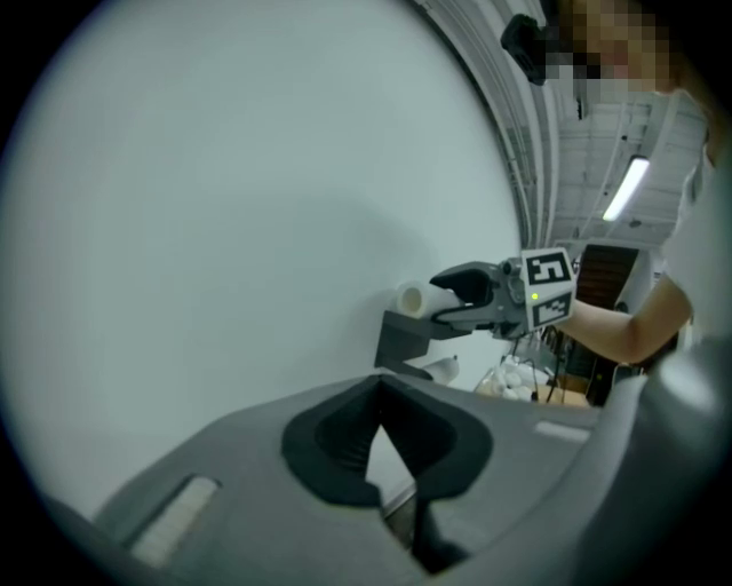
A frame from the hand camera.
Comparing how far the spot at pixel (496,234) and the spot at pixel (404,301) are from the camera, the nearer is the spot at pixel (404,301).
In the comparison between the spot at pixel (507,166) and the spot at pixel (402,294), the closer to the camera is the spot at pixel (402,294).
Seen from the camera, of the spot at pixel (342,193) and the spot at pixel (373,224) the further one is the spot at pixel (373,224).
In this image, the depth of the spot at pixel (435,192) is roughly 32.6 cm.
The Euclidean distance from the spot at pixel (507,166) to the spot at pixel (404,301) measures 207.4 cm.
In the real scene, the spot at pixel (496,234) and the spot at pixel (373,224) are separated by 89.8 cm, point to point.
